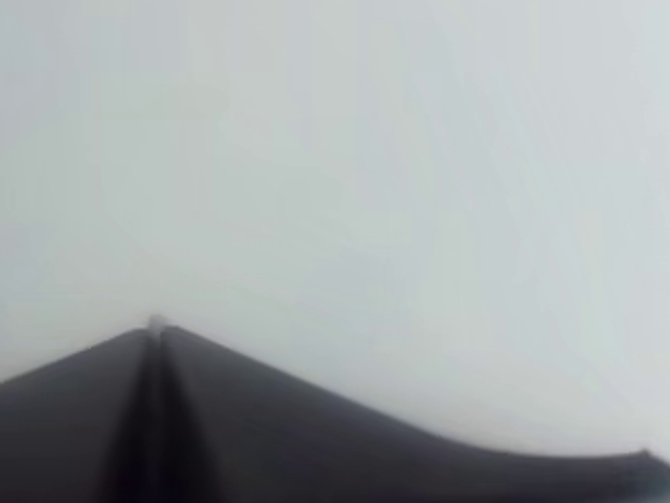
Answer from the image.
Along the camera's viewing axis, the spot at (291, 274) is 55.4 cm out.
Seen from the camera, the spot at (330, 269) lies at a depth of 54.9 cm.
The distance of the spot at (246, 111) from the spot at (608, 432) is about 40.4 cm.
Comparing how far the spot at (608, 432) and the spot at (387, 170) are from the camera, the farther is the spot at (608, 432).
